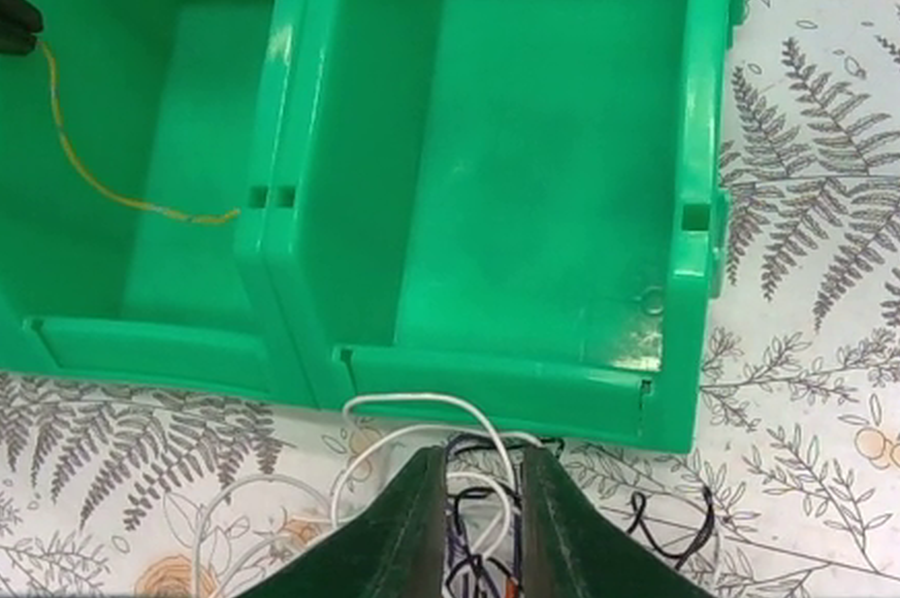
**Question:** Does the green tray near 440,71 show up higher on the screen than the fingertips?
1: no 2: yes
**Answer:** 2: yes

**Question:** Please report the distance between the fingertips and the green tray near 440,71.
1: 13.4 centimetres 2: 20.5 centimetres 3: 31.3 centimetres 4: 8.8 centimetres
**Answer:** 2: 20.5 centimetres

